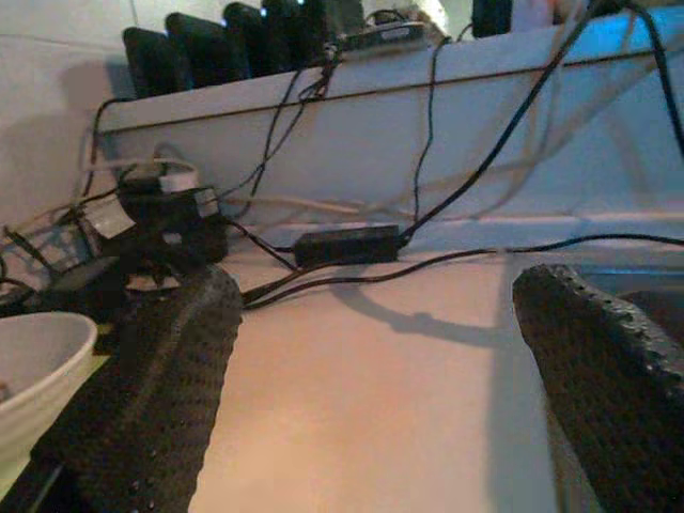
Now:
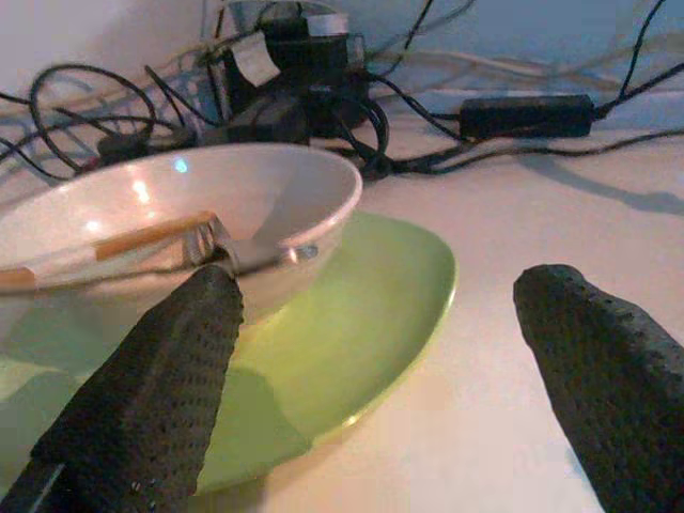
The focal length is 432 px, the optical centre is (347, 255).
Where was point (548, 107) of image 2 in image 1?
[362, 239]
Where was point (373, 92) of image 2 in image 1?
[229, 231]
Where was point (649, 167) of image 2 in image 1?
[428, 288]
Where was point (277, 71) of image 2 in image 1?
[132, 223]
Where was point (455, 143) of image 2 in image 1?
[286, 275]
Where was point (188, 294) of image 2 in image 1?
on the gripper
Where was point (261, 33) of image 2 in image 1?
[114, 194]
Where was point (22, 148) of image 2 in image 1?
out of view
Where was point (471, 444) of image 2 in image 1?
out of view
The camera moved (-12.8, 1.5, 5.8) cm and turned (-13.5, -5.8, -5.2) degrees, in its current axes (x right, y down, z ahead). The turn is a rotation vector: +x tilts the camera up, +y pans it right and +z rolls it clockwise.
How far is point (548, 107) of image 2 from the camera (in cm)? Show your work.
In image 1: (362, 239)
Lens distortion: small
With the camera's turn undone = (362, 239) rotated by (13.5, 5.8, 5.2) degrees = (414, 137)
Parallax in x = 414 - 548 = -134 px
Pixels from centre = 414 - 347 = 67 px
Depth = (focal length * move right - pixels from centre * move ahead) / parallax = (432 * (-12.8) - 67 * 5.8) / (-134) = (-5529.6 - 388.6) / (-134) = -5918.2 / (-134) = 44.2 cm
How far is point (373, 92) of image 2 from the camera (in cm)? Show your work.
In image 1: (229, 231)
Lens distortion: small
With the camera's turn undone = (229, 231) rotated by (13.5, 5.8, 5.2) degrees = (278, 118)
Parallax in x = 278 - 373 = -95 px
Pixels from centre = 278 - 347 = -69 px
Depth = (focal length * move right - pixels from centre * move ahead) / parallax = (432 * (-12.8) - (-69) * 5.8) / (-95) = (-5529.6 - (-400.2)) / (-95) = -5129.4 / (-95) = 54.0 cm
